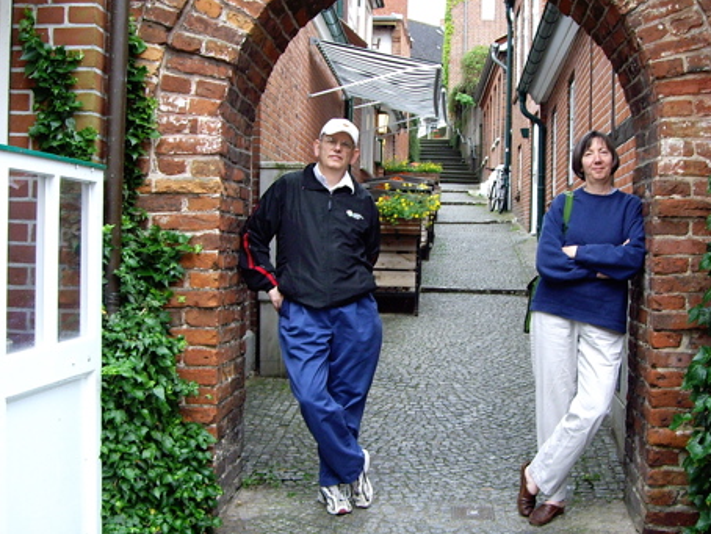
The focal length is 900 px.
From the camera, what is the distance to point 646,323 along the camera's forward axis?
4.14 metres

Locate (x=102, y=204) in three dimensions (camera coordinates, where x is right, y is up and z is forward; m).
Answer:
(-1.08, 0.27, 3.89)

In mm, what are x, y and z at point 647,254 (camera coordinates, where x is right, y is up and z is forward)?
(1339, 57, 4119)

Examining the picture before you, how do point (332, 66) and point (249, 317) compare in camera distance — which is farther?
point (332, 66)

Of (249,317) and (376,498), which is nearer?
(376,498)

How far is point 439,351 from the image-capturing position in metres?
8.25

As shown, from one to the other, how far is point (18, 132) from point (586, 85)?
6937mm

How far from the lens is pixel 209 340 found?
4196 millimetres

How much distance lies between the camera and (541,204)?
1545cm

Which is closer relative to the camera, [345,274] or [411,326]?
[345,274]

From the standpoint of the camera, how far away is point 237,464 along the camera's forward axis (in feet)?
15.4

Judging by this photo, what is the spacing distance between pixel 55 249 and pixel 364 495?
6.69 feet

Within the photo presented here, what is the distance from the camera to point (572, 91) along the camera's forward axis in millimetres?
11229

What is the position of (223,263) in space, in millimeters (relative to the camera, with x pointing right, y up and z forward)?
(-621, 15, 4265)

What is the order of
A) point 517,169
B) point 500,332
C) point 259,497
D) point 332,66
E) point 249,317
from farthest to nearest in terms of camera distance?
point 517,169
point 332,66
point 500,332
point 249,317
point 259,497

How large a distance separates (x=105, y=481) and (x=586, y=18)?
3.12 meters

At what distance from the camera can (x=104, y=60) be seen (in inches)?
158

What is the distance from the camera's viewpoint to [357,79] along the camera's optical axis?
500 inches

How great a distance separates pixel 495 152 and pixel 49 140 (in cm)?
2295

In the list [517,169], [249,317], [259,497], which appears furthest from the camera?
[517,169]

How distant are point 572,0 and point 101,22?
223cm

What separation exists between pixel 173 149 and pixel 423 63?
7857mm

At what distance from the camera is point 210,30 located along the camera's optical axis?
4167 millimetres
